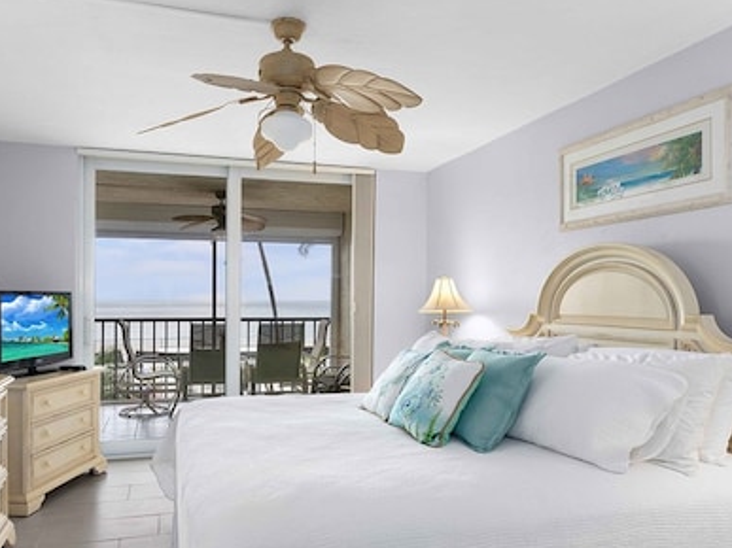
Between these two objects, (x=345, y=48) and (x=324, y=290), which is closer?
(x=345, y=48)

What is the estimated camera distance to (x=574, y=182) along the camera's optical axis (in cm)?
339

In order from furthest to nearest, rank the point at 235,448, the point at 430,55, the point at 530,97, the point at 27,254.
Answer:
1. the point at 27,254
2. the point at 530,97
3. the point at 430,55
4. the point at 235,448

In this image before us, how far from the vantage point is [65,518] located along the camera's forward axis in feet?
9.64

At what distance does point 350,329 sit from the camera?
5041mm

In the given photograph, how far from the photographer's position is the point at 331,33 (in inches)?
97.9

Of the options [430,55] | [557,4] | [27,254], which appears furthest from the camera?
[27,254]

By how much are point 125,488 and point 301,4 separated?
310 cm

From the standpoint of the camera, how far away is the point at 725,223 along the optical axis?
2.57 m

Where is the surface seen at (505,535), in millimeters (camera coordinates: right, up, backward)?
(369, -703, -1481)

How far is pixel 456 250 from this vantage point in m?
4.62

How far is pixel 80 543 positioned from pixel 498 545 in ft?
7.41

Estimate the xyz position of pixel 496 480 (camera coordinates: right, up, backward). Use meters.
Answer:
(0.39, -0.63, -1.69)

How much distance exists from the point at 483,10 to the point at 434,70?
60 cm

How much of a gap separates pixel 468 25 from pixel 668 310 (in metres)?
1.52

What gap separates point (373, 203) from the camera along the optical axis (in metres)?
4.98

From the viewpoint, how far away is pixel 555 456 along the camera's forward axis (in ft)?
6.46

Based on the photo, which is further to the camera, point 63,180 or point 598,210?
point 63,180

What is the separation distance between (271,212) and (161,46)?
2462 mm

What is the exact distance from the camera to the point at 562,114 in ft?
11.6

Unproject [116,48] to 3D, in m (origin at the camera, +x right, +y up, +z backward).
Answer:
(-1.16, 1.04, -2.54)

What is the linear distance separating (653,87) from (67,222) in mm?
3887

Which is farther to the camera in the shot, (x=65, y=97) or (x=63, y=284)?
(x=63, y=284)
